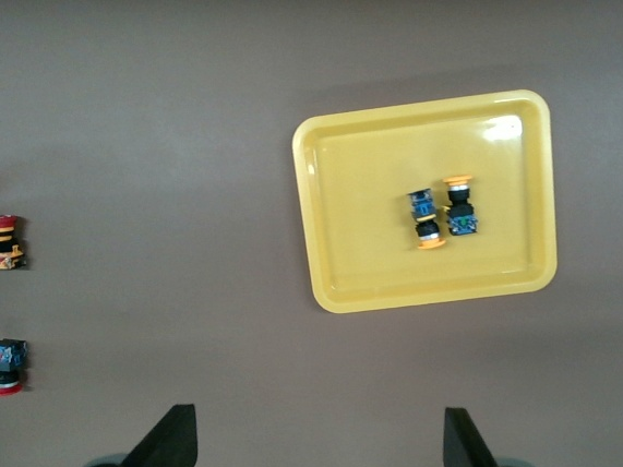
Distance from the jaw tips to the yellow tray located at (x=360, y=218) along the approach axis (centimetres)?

44.0 cm

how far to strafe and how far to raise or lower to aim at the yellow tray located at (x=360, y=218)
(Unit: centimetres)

Right by 2.7 cm; up by 7.2 cm

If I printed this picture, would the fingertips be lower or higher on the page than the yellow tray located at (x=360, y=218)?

Lower

